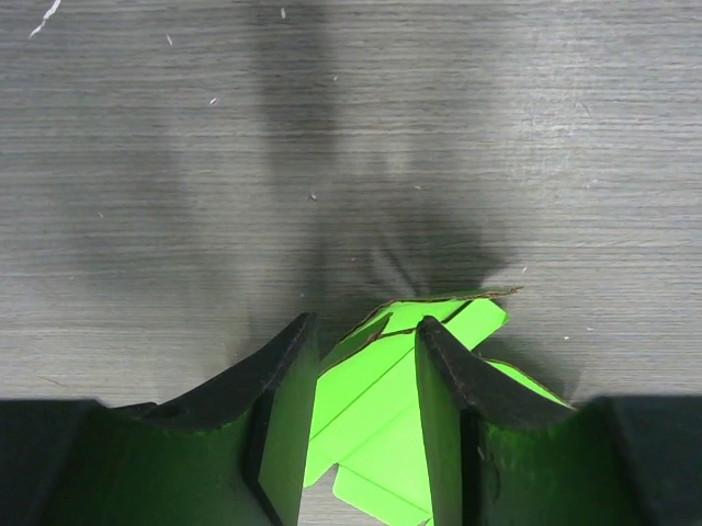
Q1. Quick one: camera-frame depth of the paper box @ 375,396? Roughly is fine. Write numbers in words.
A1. twenty-six centimetres

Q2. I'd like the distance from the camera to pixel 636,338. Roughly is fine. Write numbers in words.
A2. twenty-four centimetres

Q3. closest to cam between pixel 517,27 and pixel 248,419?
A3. pixel 248,419

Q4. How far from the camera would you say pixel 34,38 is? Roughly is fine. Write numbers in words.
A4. eighteen centimetres

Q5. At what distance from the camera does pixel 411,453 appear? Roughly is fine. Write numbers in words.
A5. twenty-nine centimetres

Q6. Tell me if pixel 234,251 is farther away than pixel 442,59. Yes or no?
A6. yes

